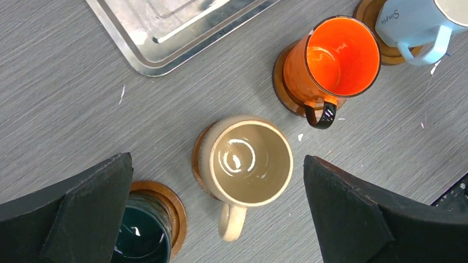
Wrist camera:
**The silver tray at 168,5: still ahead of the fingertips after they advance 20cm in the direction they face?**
Yes

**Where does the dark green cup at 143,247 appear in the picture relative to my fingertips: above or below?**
Below

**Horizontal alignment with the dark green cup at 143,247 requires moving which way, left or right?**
Left

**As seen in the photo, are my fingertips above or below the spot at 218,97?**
Below

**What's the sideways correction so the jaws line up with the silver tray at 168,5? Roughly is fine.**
7cm to the left

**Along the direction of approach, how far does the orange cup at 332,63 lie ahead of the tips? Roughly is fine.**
24cm

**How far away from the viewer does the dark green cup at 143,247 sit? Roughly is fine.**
35cm

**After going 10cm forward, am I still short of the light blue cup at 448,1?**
Yes

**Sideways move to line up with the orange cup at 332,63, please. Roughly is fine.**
15cm to the right

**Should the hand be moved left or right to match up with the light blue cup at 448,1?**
Right

